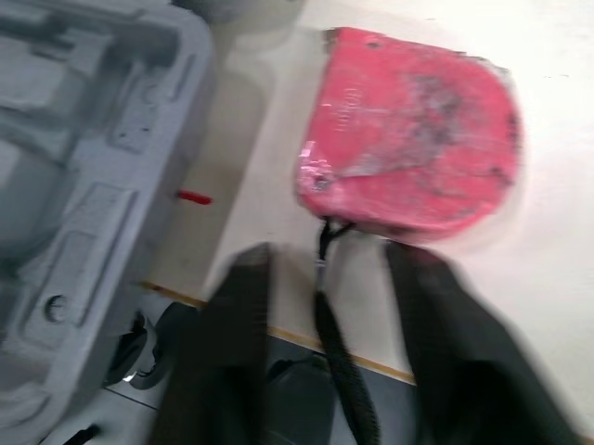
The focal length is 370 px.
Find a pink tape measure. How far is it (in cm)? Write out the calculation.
Position in the image: (408, 158)
Edge pixels: (312, 116), (516, 169)
Size in pixels = √((516 − 312)² + (169 − 116)²) = 211 px
True size ≈ 5.4 cm
Distance = focal length × true size / size in pixels = 370 × 5.4 / 211 = 9.5 cm
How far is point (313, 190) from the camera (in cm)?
8.8
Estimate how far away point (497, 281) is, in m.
0.10
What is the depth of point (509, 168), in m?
0.09
